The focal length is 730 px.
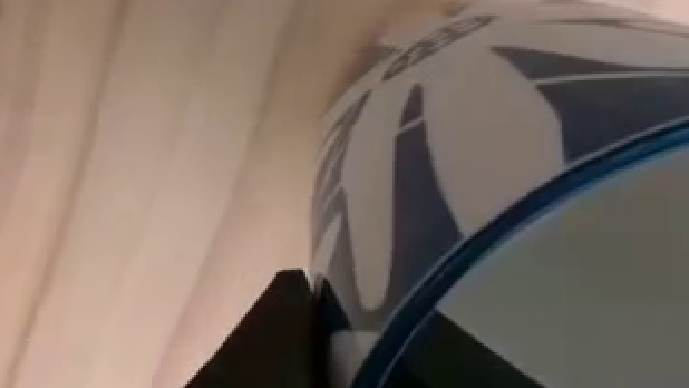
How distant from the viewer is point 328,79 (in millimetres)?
180

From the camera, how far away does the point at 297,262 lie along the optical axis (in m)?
0.202

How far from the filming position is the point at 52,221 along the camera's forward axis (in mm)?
174

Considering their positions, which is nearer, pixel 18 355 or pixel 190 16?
pixel 190 16

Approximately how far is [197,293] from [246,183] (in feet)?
0.115

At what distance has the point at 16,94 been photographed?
0.517 feet

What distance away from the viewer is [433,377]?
0.244ft

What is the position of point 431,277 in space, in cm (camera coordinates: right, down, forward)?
(0.9, 0.9, 7.8)

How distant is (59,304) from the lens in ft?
0.607

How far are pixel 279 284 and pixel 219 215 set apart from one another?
0.298 feet

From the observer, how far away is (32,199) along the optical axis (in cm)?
17.0

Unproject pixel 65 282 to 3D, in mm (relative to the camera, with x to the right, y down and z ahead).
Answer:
(-72, 23, 182)

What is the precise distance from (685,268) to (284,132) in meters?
0.098

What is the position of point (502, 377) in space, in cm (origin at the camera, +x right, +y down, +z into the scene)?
(1.5, 1.8, 7.4)

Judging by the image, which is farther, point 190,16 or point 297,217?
point 297,217

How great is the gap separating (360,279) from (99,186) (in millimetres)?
107

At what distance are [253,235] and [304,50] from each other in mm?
52

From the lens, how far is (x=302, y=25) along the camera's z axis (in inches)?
6.74

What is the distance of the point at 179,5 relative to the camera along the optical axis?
0.526ft

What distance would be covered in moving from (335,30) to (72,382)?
0.120 metres
